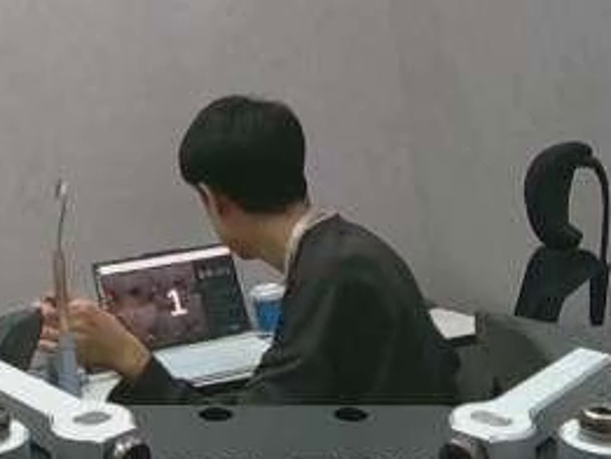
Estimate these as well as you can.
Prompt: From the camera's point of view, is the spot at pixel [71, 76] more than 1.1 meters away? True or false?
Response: True

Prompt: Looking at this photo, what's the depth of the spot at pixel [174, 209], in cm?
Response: Roughly 196.2 centimeters

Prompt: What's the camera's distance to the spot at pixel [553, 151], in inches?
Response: Roughly 47.4 inches

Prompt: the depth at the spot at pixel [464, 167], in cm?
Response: Roughly 196.3 centimeters

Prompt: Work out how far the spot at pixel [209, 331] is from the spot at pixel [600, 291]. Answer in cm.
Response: Roughly 86.4 centimeters

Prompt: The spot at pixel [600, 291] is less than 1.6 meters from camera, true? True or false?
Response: True

